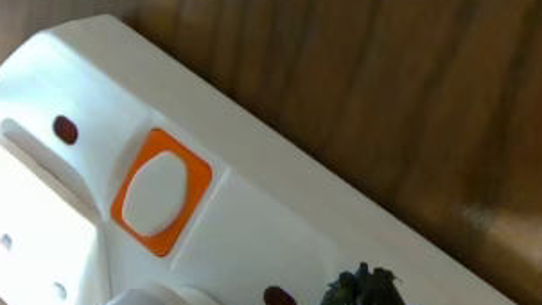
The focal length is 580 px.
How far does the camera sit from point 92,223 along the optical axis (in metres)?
0.12

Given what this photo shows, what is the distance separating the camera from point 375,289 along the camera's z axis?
8.3 centimetres

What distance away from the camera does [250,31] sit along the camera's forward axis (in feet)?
0.38

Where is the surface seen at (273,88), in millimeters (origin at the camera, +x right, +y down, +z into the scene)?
(1, -13, 119)

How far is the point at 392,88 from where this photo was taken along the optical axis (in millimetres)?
104

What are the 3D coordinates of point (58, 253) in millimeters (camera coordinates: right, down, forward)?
(-44, 21, 129)

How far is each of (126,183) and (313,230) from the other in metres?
0.04

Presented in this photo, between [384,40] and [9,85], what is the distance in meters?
0.08

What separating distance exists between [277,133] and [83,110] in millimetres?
38

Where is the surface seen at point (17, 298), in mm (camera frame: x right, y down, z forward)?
(-59, 34, 146)

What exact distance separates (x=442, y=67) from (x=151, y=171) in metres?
0.06

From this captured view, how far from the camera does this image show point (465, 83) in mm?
95

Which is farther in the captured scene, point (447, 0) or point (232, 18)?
point (232, 18)

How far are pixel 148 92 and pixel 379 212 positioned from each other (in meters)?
0.05

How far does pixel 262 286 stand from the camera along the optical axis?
0.10 meters

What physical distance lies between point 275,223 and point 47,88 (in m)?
0.05

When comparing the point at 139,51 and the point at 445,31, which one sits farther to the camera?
the point at 139,51

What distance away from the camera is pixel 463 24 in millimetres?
92

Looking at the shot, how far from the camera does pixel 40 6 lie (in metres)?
0.15

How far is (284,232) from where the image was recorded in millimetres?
102

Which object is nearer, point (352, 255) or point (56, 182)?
point (352, 255)
